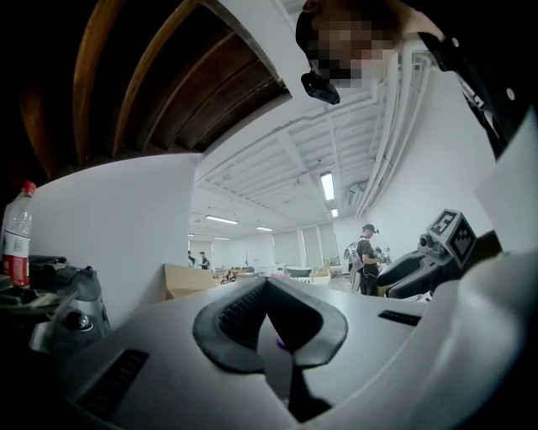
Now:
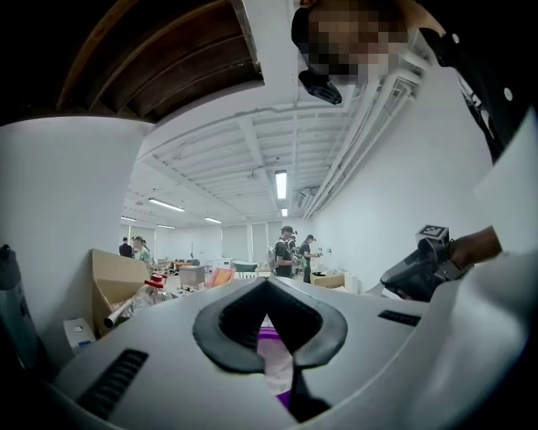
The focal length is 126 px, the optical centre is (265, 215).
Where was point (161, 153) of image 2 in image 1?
[212, 176]
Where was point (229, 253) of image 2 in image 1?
[282, 259]
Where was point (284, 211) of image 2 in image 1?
[334, 211]
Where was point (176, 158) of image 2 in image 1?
[226, 178]
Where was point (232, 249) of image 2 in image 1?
[284, 254]
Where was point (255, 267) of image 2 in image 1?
[309, 272]
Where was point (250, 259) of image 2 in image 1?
[303, 263]
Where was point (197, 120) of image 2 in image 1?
[240, 143]
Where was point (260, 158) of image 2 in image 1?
[302, 164]
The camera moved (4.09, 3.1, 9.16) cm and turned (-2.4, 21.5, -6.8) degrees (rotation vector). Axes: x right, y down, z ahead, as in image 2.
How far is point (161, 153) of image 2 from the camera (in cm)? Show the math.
In image 1: (212, 176)
Lens distortion: too large to triangulate
Depth by eye ≈ 154.7 cm
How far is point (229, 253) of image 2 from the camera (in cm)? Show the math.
In image 1: (282, 259)
Lens distortion: small
Corrected for the turn = (282, 259) rotated by (2.4, -21.5, 6.8) degrees = (229, 253)
Parallax in x = 229 - 229 = 0 px, too small to triangulate
Depth by eye ≈ 494.2 cm
